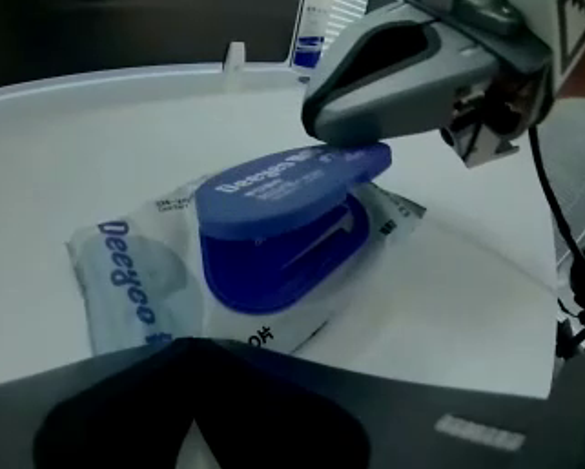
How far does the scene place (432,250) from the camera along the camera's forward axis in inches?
8.59

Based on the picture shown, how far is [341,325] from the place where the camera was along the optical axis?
143 mm

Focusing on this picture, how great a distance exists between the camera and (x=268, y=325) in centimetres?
12.9

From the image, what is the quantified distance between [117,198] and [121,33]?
296 millimetres

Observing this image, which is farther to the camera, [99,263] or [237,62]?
[237,62]

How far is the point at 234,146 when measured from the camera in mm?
239

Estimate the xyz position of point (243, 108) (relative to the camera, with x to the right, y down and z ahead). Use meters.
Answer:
(-0.054, -0.154, 0.315)

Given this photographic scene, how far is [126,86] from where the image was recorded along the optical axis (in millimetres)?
288

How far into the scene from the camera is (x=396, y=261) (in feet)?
0.64

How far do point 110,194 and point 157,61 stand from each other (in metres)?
0.31

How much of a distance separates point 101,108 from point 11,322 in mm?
253

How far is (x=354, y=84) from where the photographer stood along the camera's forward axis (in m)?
0.14

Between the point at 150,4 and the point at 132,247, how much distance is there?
1.218ft

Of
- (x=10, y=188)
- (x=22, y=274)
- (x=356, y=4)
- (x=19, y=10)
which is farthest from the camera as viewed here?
(x=356, y=4)

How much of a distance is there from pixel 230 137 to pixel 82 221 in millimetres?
164

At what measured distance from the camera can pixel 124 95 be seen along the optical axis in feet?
0.87

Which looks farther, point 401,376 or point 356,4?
point 356,4

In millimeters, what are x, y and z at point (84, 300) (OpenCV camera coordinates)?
(-89, 32, 97)

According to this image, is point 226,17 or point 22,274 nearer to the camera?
point 22,274

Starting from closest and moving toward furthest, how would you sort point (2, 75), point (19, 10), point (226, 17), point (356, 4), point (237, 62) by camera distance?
point (19, 10), point (2, 75), point (226, 17), point (237, 62), point (356, 4)

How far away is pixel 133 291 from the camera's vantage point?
0.365 ft

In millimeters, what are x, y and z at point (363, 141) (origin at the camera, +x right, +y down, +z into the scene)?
(38, -47, 144)

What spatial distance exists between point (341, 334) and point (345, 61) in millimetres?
143
